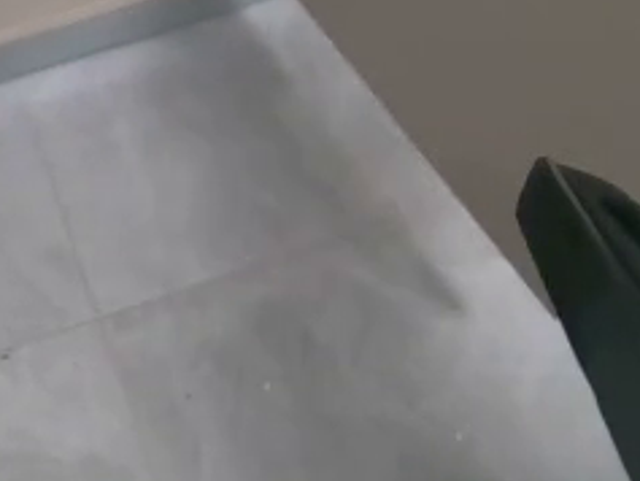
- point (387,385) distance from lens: 82.5 cm
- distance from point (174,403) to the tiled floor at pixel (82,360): 9.2 cm
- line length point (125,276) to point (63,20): 24.4 cm
